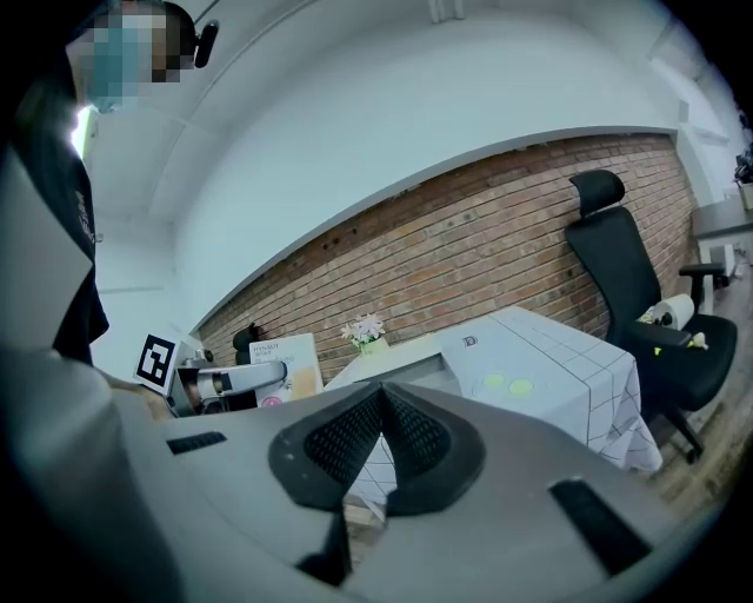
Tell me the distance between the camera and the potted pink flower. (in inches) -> I'd estimate 28.8 in.
